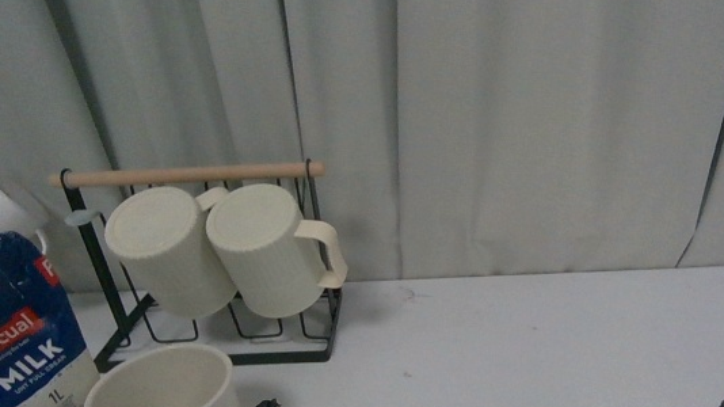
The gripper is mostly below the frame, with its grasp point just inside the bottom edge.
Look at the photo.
Q1. Along the gripper's axis, how far is the small white mug @ column 170, row 398 ahead of the jaws in cm?
A1. 23

Q2. How far should the end effector advance along its axis to be level with the cup @ column 266, row 247 in cm?
A2. 30

Q3. On which side, left or right, of the fingers is the cup @ column 266, row 247?
A3. left

